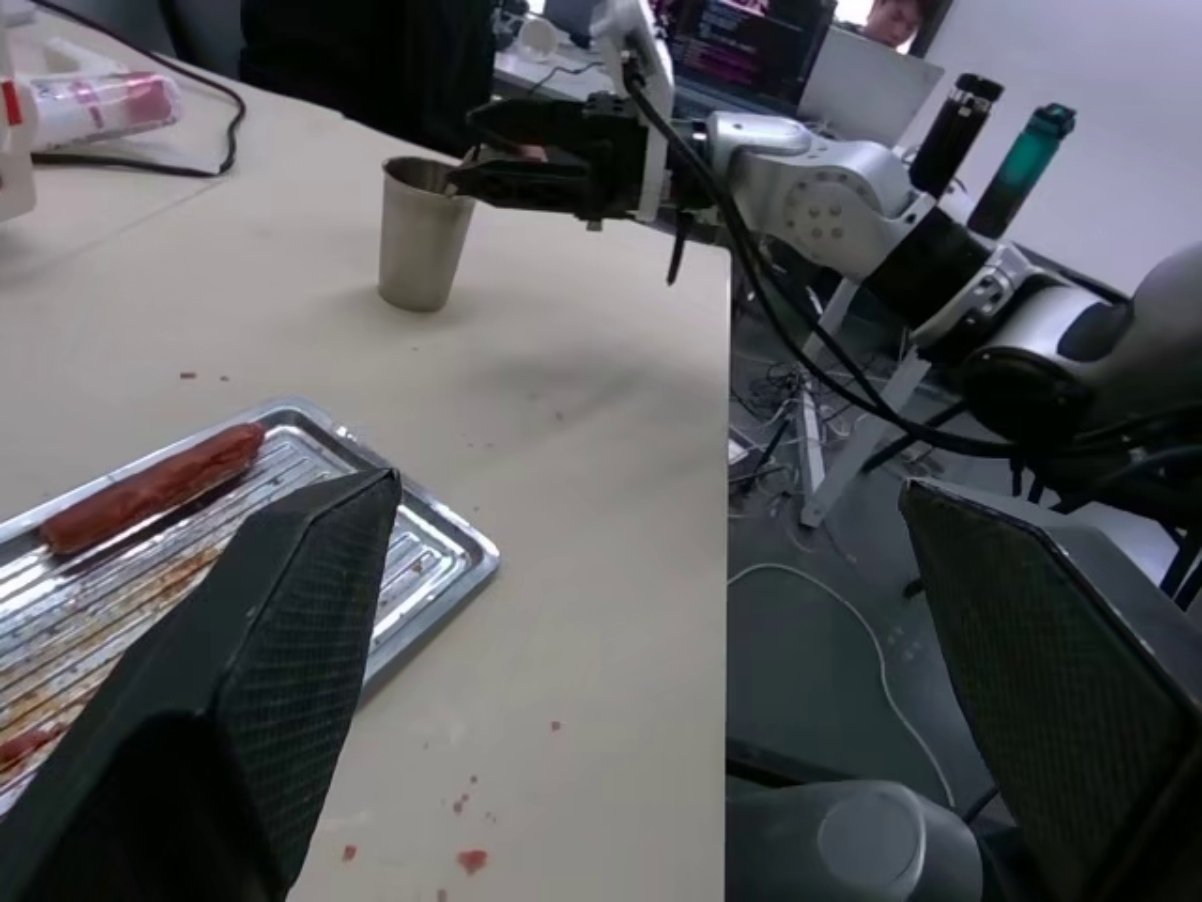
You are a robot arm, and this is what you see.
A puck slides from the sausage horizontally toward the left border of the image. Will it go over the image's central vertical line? no
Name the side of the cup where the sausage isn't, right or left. right
